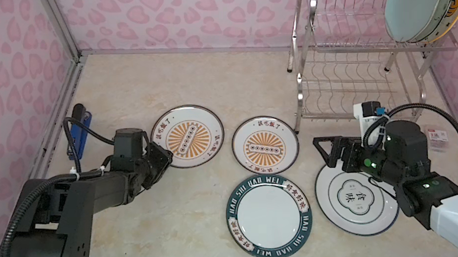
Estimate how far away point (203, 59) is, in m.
1.21
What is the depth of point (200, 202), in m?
0.91
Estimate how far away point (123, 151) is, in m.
0.76
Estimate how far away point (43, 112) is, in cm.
110.1
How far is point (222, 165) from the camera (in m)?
0.97
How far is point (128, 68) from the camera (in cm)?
120.0
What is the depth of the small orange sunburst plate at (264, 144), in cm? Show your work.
Real size ≈ 17.8 cm
Edges: (264, 113), (264, 176)
Size in pixels = 176 − 113 = 63 px
Focal length ≈ 370 px
Distance = focal length × real size ÷ size in pixels = 370 × 17.8 ÷ 63 = 104.5 cm
